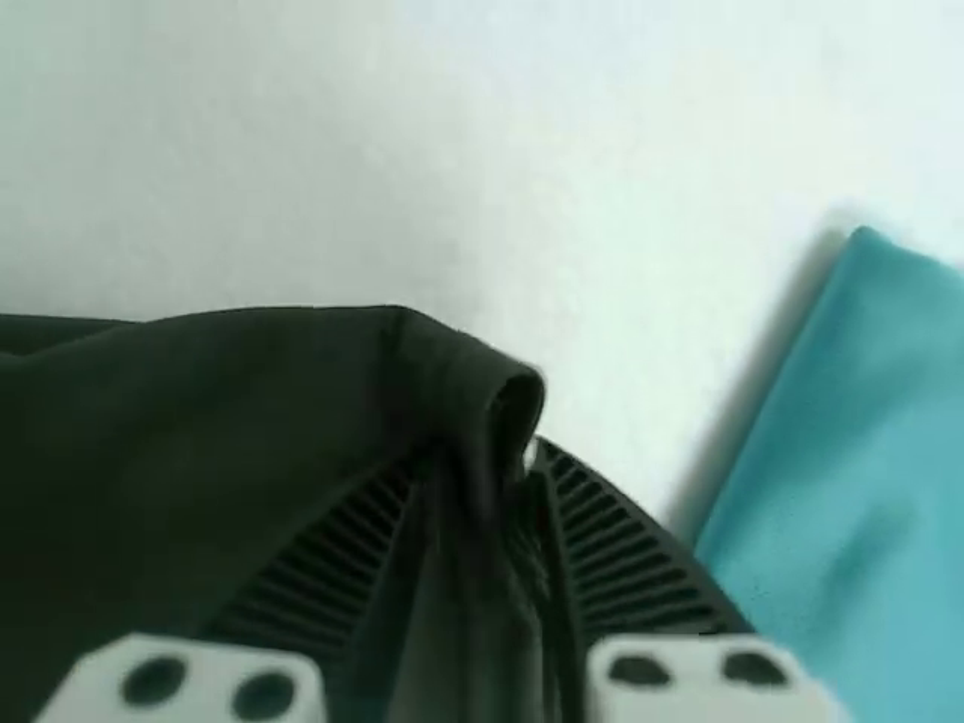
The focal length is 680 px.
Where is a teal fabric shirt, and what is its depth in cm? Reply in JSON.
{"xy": [832, 538], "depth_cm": 14.2}
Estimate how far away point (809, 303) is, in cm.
15.2
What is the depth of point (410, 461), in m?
0.121
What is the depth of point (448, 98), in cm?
14.1
